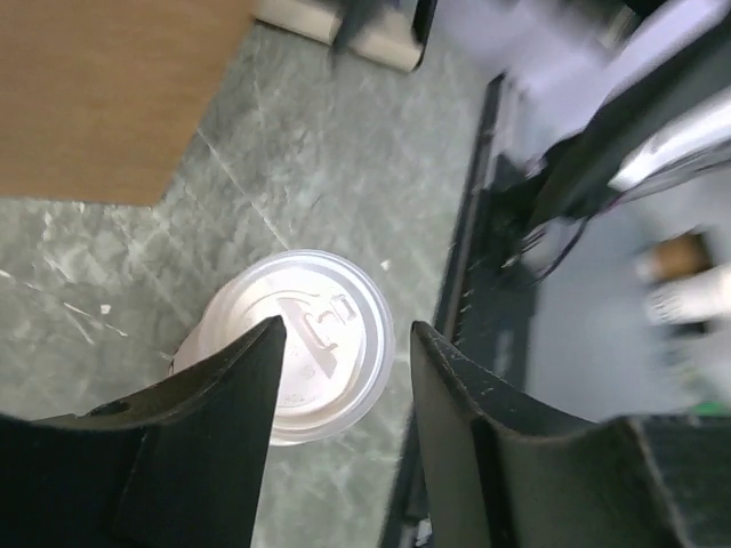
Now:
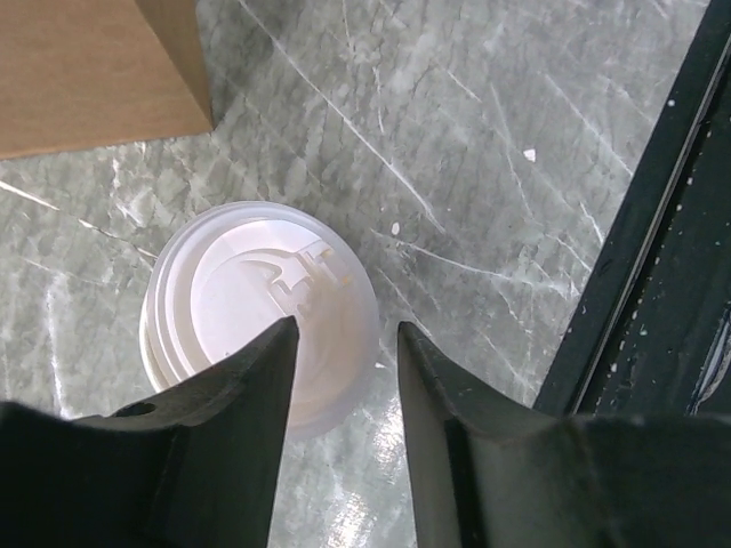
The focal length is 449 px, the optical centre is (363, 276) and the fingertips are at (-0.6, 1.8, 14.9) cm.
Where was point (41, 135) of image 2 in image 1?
out of view
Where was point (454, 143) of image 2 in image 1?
[339, 249]
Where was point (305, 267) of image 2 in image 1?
[328, 305]
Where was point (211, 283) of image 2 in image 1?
[253, 312]
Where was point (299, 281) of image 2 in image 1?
[324, 315]
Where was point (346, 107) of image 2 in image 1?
[265, 210]
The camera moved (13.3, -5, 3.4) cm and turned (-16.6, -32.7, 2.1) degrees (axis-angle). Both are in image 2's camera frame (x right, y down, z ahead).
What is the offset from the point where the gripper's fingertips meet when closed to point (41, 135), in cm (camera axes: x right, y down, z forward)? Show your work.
In image 1: out of view, so can't triangulate
Estimated depth ≈ 25.6 cm
Right of the camera ≈ -18.7 cm
Down from the camera ≈ -8.2 cm
Offset = (right, down, depth) - fingertips = (-18.7, -8.2, 25.6) - (-0.6, 1.8, 14.9) = (-18.1, -10.0, 10.7) cm
If I closed now, would that point be between the fingertips? no
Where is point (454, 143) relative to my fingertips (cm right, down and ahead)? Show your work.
In image 1: (339, 249)
Lens distortion: small
Without the rotation = (339, 249) rotated by (16.6, 32.7, -2.1) degrees = (625, 88)
Parallax in x = 625 - 454 = 171 px
Pixels from centre = 625 - 363 = 262 px
Depth = (focal length * move right - pixels from centre * move ahead) / parallax = (449 * 13.3 - 262 * 3.4) / 171 = (5971.7 - 890.8) / 171 = 5080.9 / 171 = 29.7 cm
Right of the camera = (x - centre x) * depth / focal length = (454 - 363) * 29.7 / 449 = 6.0 cm
Down from the camera = (y - centre y) * depth / focal length = (143 - 276) * 29.7 / 449 = -8.8 cm
Offset = (right, down, depth) - fingertips = (6.0, -8.8, 29.7) - (-0.6, 1.8, 14.9) = (6.6, -10.6, 14.8) cm
If I closed now, would that point be between the fingertips? no
